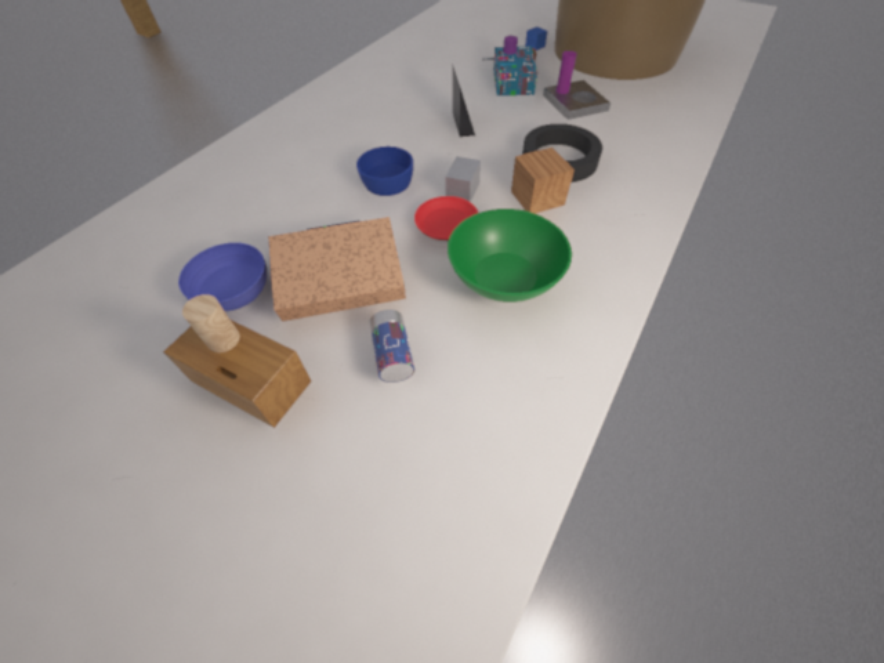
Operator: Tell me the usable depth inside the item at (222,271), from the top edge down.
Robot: 2.4 cm
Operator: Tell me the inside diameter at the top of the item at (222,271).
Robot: 8.4 cm
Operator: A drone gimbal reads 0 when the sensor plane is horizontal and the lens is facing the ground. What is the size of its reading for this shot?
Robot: 36 deg
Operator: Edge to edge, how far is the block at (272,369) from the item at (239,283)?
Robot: 3.0 cm
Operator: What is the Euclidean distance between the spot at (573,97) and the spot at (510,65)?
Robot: 11.4 cm
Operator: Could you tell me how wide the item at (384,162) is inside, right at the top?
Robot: 6.7 cm
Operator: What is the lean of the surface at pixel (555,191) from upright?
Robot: 0 deg
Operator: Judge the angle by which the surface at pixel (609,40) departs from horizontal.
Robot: 86 deg
